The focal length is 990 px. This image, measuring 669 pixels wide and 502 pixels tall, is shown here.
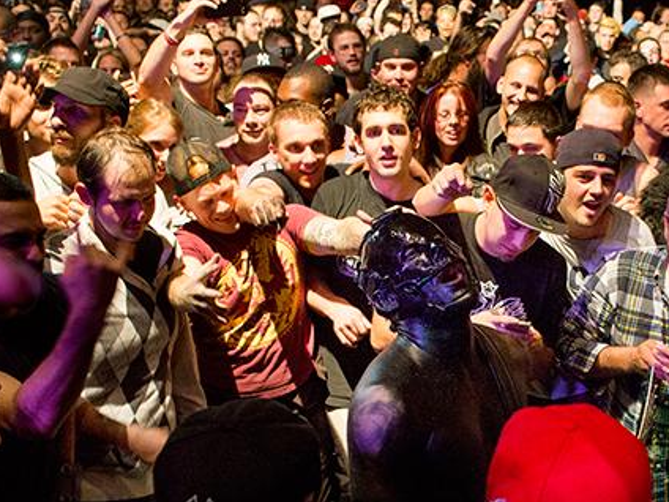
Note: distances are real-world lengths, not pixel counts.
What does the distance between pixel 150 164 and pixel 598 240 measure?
1.48 meters

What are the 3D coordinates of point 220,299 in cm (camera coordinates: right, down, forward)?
(-32, 14, 289)

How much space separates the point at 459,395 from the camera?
211cm

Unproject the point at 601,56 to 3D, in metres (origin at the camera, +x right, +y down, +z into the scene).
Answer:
(2.75, -2.01, 10.11)

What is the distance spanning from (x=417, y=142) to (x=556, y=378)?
5.75ft

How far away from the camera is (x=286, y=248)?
339cm

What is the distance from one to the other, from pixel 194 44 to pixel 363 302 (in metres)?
2.48

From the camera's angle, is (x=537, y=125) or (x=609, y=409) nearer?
(x=609, y=409)

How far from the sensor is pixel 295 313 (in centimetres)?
337

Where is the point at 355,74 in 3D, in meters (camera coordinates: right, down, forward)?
(0.16, -1.19, 6.93)

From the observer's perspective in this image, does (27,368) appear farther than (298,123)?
No

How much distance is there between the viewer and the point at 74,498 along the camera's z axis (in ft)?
8.12

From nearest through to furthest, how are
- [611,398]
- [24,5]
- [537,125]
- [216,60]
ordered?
[611,398]
[537,125]
[216,60]
[24,5]

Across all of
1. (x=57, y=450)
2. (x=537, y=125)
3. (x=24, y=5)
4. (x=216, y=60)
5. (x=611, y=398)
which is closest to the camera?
(x=57, y=450)

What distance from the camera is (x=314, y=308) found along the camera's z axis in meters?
3.48

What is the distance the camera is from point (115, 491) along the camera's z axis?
8.67ft

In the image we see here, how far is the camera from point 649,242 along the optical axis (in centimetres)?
335

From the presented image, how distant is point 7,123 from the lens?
389 centimetres

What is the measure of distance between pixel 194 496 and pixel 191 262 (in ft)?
4.52

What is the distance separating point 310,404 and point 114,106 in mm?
1442

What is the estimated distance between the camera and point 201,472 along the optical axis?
1.62m

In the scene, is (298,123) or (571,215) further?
(298,123)

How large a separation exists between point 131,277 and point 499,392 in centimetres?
102
